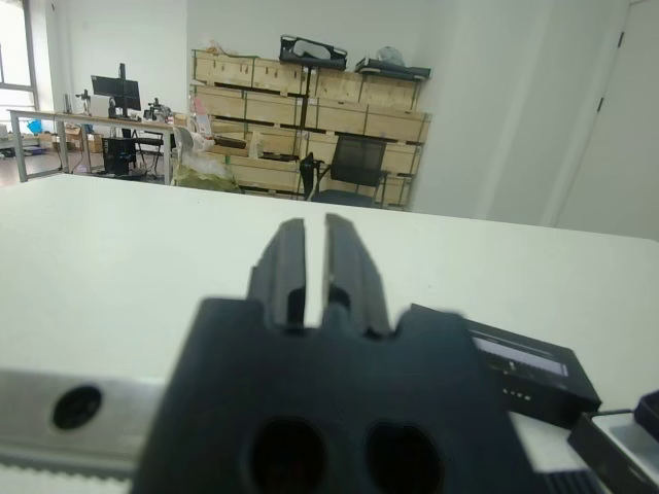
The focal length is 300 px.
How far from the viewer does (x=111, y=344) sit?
19.9 centimetres

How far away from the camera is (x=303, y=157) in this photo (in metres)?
2.559

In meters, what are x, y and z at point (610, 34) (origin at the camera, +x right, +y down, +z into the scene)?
(1.934, -1.388, 1.853)

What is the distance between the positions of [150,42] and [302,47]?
1.822 metres

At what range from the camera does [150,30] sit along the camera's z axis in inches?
118.36

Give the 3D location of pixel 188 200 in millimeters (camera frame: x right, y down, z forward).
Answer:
(-214, -85, 531)

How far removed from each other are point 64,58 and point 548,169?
4716mm

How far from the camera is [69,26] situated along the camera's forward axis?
3088mm

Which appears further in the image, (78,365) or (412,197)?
(412,197)

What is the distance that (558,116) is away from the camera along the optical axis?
205.0cm

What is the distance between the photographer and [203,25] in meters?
2.405

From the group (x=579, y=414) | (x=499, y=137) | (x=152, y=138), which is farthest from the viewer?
(x=152, y=138)

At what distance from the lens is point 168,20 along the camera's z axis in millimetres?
2961

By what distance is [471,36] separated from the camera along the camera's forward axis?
205.7cm

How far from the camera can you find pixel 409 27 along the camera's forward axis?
2248 mm

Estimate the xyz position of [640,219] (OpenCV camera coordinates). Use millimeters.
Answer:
(1829, -160, 1630)

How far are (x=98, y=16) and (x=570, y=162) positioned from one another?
4.462 m

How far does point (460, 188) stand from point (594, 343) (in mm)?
2383

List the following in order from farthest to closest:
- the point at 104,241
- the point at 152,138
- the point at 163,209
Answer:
the point at 152,138, the point at 163,209, the point at 104,241

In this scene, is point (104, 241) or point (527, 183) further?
point (527, 183)

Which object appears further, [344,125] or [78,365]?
[344,125]

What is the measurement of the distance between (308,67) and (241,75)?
1.778 feet

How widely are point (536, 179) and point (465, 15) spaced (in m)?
1.240
